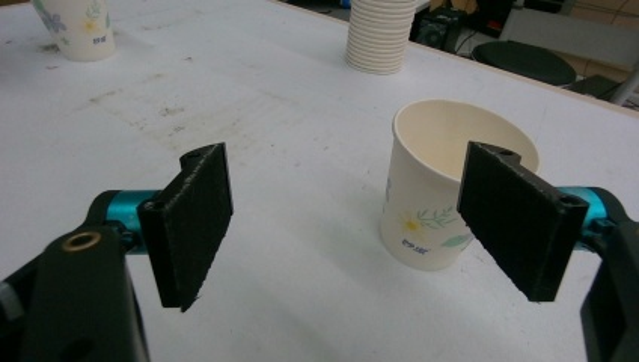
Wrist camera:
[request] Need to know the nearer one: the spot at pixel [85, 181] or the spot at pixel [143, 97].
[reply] the spot at pixel [85, 181]
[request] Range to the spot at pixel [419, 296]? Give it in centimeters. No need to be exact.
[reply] 18 centimetres
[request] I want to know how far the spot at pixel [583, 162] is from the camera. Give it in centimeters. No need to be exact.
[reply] 29 centimetres
